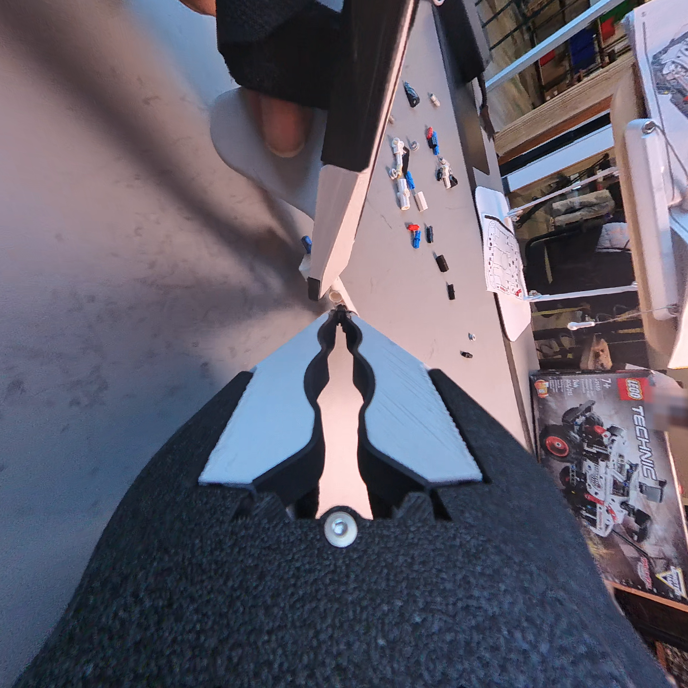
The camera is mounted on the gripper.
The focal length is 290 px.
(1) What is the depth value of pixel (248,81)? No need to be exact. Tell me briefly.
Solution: That's 0.08 m.
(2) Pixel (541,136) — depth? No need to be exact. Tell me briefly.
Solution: Approximately 1.98 m.
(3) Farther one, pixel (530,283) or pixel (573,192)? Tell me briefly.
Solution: Farther: pixel (573,192)
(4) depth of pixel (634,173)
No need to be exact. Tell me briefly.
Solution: 0.31 m, roughly.
